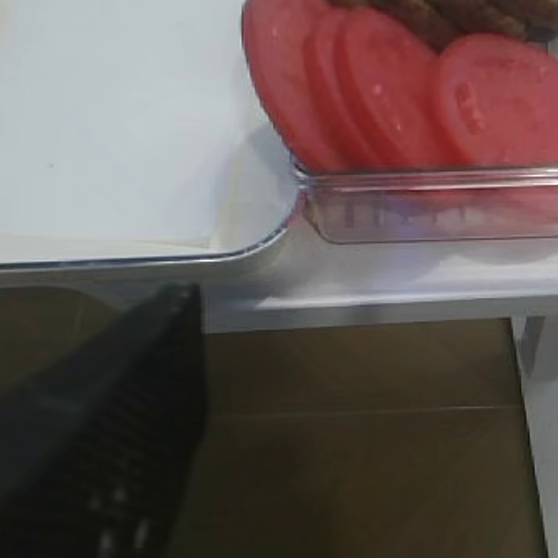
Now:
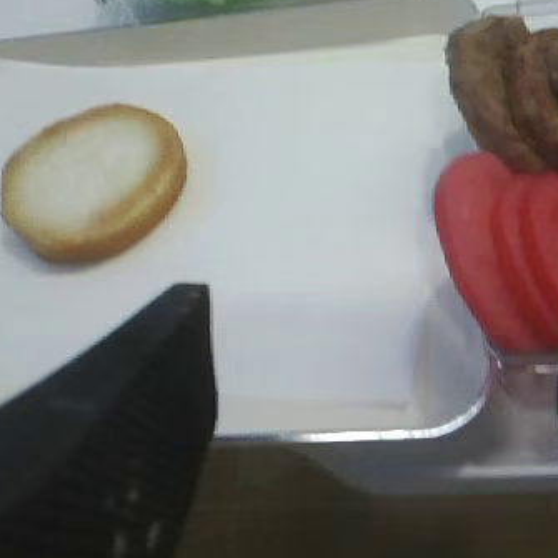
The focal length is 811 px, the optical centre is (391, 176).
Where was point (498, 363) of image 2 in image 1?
[303, 186]
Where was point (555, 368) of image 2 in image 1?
[362, 191]
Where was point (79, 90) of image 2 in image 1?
out of view
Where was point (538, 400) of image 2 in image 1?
[348, 238]
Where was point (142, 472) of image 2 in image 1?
on the gripper
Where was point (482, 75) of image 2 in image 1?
out of view
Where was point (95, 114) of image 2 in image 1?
out of view
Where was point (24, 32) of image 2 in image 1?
out of view
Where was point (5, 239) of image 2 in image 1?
out of view
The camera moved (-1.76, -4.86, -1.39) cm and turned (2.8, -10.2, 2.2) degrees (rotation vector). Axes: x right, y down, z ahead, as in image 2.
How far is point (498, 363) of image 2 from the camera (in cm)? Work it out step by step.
Same point in image 1: (303, 186)
Lens distortion: small
Without the rotation = (303, 186) rotated by (-2.8, 10.2, -2.2) degrees = (449, 226)
Disparity in y = 226 - 363 = -137 px
Pixels from centre = 226 - 176 = 50 px
Depth = (focal length * move down - pixels from centre * move ahead) / disparity = (811 * (-4.86) - 50 * (-1.39)) / (-137) = (-3941.46 - (-69.5)) / (-137) = -3871.96 / (-137) = 28.3 cm
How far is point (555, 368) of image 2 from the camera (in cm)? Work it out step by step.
Same point in image 1: (362, 191)
Lens distortion: small
Without the rotation = (362, 191) rotated by (-2.8, 10.2, -2.2) degrees = (509, 229)
Disparity in y = 229 - 368 = -139 px
Pixels from centre = 229 - 176 = 53 px
Depth = (focal length * move down - pixels from centre * move ahead) / disparity = (811 * (-4.86) - 53 * (-1.39)) / (-139) = (-3941.46 - (-73.67)) / (-139) = -3867.79 / (-139) = 27.8 cm
